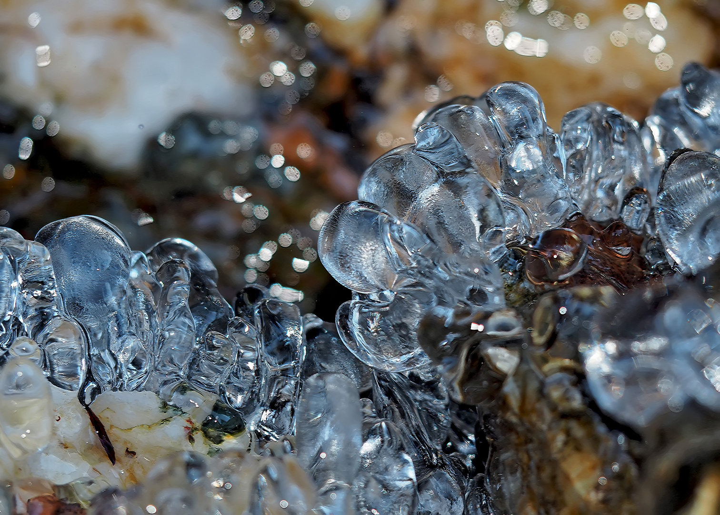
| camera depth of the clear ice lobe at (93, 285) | 17.3 cm |
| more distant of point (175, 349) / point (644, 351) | point (175, 349) |
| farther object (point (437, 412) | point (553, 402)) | point (437, 412) |
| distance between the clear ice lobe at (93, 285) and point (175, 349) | 1.9 cm |
